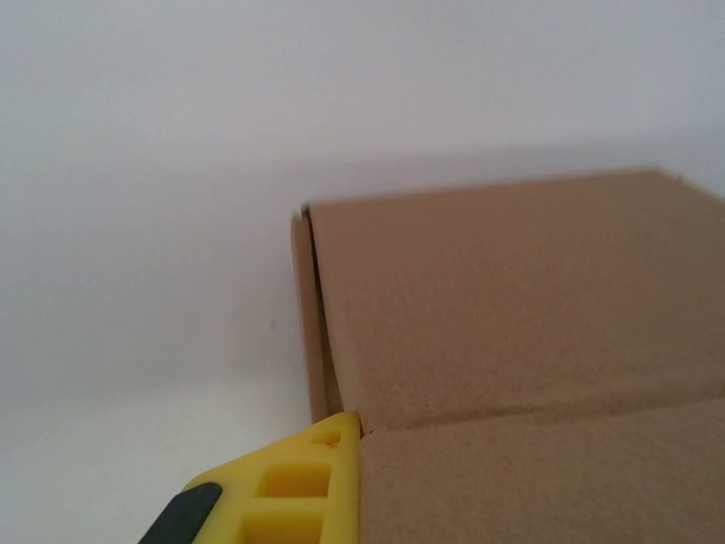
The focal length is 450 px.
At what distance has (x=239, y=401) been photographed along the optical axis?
173mm

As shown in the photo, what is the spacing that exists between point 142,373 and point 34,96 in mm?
131

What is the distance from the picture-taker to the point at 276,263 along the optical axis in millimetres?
187

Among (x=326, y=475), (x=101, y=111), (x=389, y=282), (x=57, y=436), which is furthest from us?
(x=101, y=111)

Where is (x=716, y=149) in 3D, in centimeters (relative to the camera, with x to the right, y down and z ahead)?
(18.1, -6.2, 22.2)

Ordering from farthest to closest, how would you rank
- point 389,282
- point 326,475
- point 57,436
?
point 57,436, point 389,282, point 326,475

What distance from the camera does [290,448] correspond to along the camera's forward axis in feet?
0.25

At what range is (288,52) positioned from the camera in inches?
8.27

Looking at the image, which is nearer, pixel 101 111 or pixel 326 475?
pixel 326 475

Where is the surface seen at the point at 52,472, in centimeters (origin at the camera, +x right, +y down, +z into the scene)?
(-11.2, 7.3, 16.1)

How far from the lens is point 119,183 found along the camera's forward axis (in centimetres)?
18.8

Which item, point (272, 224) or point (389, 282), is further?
point (272, 224)

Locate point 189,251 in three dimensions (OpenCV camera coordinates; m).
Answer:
(-0.070, -0.009, 0.184)

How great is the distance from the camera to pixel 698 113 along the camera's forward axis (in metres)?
0.23

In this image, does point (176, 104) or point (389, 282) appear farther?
point (176, 104)

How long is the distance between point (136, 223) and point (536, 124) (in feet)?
0.62

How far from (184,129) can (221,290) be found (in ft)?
0.25

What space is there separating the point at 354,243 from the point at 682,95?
20.4 cm

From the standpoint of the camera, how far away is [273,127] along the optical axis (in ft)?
0.66

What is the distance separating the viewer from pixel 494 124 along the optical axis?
8.37 inches

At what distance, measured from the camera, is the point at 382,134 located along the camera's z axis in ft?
0.67

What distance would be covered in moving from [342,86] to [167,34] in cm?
8.5
